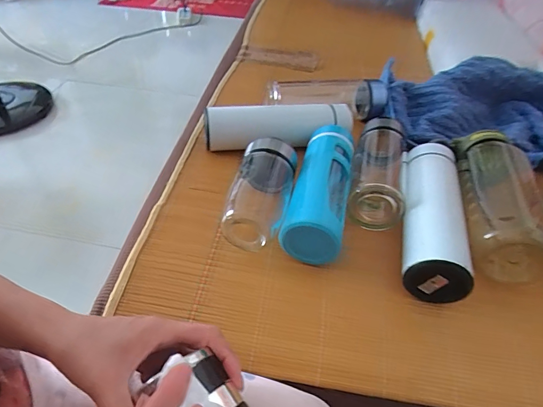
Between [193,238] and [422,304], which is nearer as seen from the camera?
[422,304]

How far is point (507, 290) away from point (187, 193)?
15.49 inches

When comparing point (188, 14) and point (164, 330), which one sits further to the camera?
point (188, 14)

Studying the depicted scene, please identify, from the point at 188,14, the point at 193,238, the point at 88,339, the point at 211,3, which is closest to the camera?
the point at 88,339

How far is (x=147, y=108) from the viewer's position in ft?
5.064

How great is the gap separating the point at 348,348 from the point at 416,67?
100.2cm

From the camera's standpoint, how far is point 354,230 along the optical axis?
46.8 cm

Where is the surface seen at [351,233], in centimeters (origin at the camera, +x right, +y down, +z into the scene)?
(10.0, 3.8, 46.4)

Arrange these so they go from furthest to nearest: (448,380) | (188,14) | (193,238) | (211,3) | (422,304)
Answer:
(211,3)
(188,14)
(193,238)
(422,304)
(448,380)

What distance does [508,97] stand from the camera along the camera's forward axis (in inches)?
24.91

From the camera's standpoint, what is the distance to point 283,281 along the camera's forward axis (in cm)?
39.8

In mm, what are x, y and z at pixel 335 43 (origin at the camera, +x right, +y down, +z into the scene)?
(219, -550, 1265)

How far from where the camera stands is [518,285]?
401mm

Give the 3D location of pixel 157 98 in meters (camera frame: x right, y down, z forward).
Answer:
(-0.480, -0.441, 1.520)

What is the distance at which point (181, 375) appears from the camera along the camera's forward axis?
0.224 m

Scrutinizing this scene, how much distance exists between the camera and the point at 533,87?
0.621m

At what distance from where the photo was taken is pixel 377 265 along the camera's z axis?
0.421 metres

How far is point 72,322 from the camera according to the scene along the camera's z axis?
26.3 centimetres

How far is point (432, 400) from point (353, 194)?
0.225 meters

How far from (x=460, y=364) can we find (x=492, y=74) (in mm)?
497

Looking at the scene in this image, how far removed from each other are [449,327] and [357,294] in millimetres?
94

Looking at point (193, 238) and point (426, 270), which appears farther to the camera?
point (193, 238)

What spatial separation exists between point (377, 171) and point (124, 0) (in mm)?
2148
